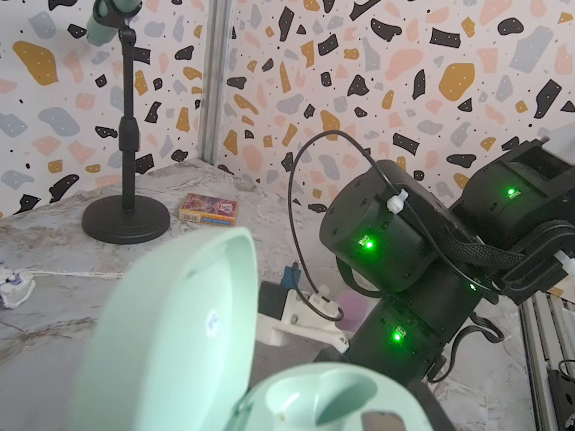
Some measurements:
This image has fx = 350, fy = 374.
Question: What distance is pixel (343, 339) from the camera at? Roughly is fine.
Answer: about 280 mm

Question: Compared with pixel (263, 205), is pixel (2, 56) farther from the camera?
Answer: nope

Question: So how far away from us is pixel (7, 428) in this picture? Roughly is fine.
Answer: about 310 mm

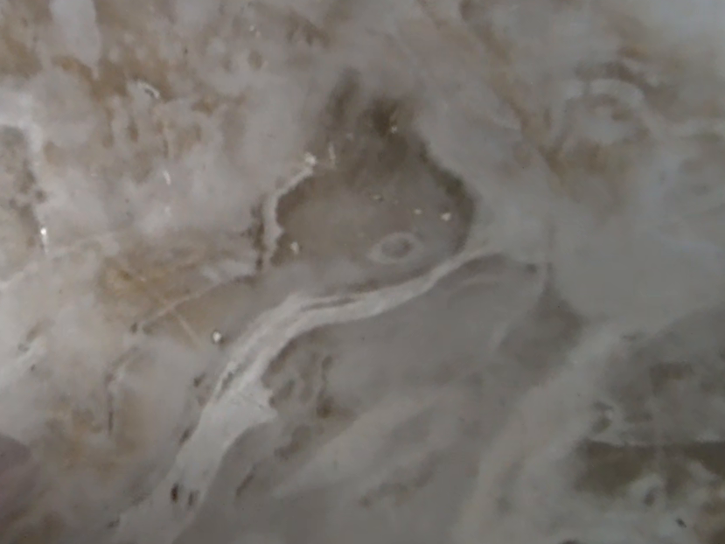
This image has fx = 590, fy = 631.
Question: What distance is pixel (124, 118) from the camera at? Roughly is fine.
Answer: about 86 mm

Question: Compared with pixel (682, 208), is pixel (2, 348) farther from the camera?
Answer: nope

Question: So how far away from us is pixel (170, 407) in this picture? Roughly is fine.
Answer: about 95 mm

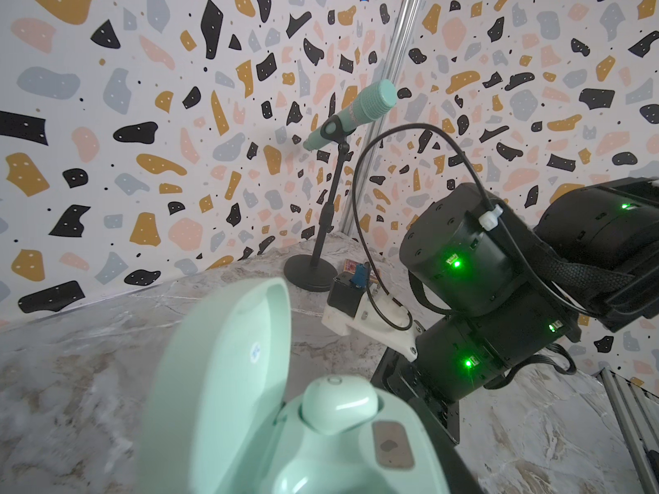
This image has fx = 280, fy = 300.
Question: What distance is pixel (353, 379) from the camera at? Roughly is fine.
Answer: about 81 mm

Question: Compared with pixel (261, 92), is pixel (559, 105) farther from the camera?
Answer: yep

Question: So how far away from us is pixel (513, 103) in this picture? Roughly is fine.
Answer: about 614 mm

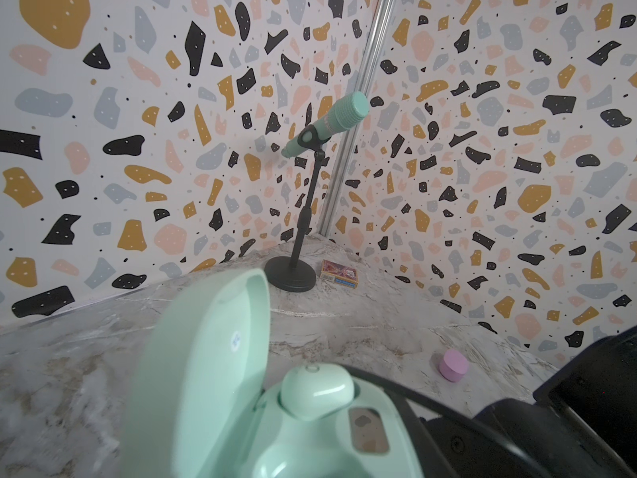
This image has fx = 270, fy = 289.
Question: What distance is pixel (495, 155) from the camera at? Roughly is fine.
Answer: about 640 mm

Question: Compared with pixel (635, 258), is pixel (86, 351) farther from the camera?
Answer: nope

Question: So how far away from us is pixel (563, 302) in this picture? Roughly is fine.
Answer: about 607 mm

